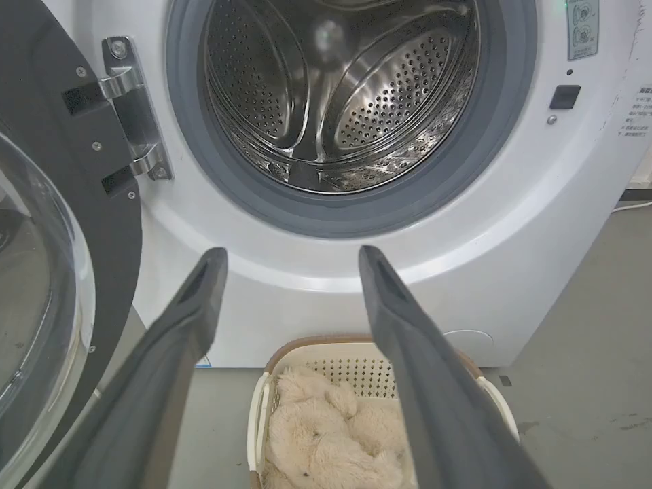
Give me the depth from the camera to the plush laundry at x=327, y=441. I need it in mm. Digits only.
386
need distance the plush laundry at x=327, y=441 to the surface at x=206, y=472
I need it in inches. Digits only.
9.5
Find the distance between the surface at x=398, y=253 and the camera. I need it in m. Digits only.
0.439
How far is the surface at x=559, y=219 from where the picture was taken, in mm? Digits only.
385
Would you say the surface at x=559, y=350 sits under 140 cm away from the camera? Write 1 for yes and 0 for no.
1
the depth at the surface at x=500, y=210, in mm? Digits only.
398
